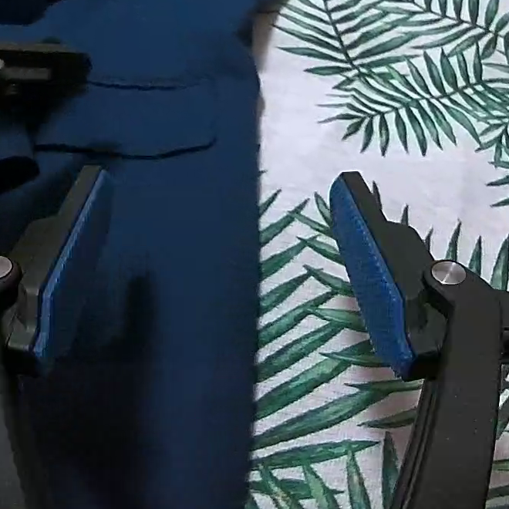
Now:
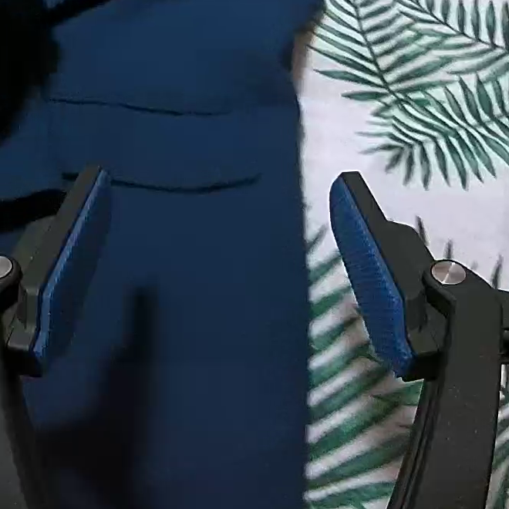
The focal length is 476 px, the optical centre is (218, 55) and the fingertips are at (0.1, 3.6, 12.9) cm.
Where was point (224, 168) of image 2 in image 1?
[183, 137]
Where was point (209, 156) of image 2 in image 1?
[171, 127]
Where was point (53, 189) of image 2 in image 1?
[21, 156]
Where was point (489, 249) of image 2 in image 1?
[448, 214]
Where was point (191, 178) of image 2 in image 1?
[153, 146]
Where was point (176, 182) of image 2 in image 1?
[139, 150]
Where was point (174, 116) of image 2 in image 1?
[141, 91]
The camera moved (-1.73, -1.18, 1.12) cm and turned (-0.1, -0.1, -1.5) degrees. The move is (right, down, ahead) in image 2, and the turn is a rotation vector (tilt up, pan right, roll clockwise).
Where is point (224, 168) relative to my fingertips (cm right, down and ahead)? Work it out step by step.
Same point in image 1: (183, 137)
Lens distortion: small
With the camera's turn undone = (183, 137) rotated by (0.1, 0.1, 1.5) degrees = (182, 135)
Shift in x = 182 - 224 = -42 px
Pixels from centre = 182 - 218 = -36 px
Depth = (focal length * move right - pixels from centre * move ahead) / shift = (476 * (-1.73) - (-36) * 1.12) / (-42) = (-823.48 - (-40.32)) / (-42) = -783.16 / (-42) = 18.6 cm
Right of the camera = (x - centre x) * depth / focal length = (224 - 218) * 18.6 / 476 = 0.2 cm
Down from the camera = (y - centre y) * depth / focal length = (168 - 55) * 18.6 / 476 = 4.4 cm
From the fingertips = (right, down, depth) - fingertips = (0.2, 4.4, 18.6) - (0.1, 3.6, 12.9) = (0.1, 0.8, 5.7) cm
Between the fingers? no
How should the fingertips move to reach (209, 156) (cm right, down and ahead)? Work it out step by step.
Same point in image 1: (171, 127)
Lens distortion: small
With the camera's turn undone = (171, 127) rotated by (0.1, 0.1, 1.5) degrees = (170, 125)
Shift in x = 170 - 209 = -39 px
Pixels from centre = 170 - 218 = -48 px
Depth = (focal length * move right - pixels from centre * move ahead) / shift = (476 * (-1.73) - (-48) * 1.12) / (-39) = (-823.48 - (-53.76)) / (-39) = -769.72 / (-39) = 19.7 cm
Right of the camera = (x - centre x) * depth / focal length = (209 - 218) * 19.7 / 476 = -0.4 cm
Down from the camera = (y - centre y) * depth / focal length = (156 - 55) * 19.7 / 476 = 4.2 cm
From the fingertips = (right, down, depth) - fingertips = (-0.4, 4.2, 19.7) - (0.1, 3.6, 12.9) = (-0.5, 0.6, 6.8) cm
Between the fingers? no
